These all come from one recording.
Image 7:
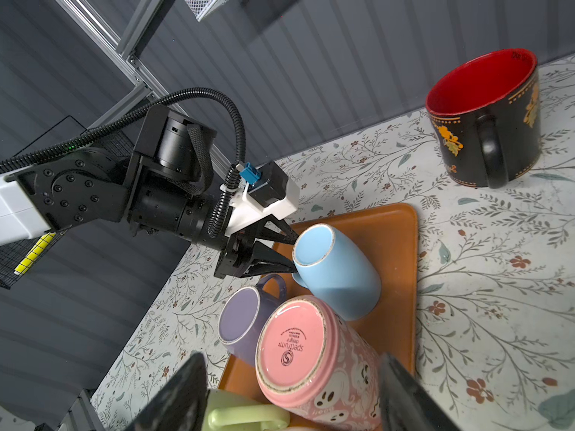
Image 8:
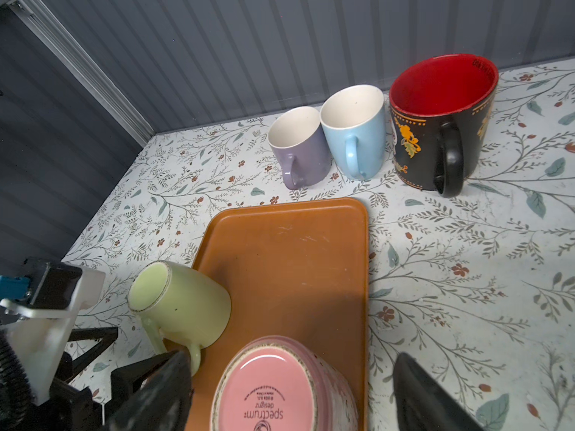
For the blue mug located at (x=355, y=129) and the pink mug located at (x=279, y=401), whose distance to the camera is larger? The blue mug, it's more distant.
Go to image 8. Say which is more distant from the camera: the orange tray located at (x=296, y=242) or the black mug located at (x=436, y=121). It's the orange tray.
